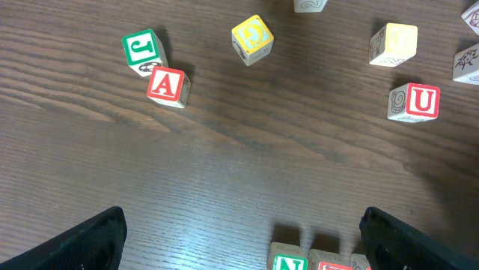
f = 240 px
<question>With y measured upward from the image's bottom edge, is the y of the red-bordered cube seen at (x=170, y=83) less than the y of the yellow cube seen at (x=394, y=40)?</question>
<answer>Yes.</answer>
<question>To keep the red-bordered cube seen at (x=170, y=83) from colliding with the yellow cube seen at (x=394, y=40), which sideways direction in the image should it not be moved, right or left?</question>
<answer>Right.</answer>
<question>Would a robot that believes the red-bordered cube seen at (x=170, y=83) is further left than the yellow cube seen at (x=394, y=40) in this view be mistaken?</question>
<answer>No.</answer>
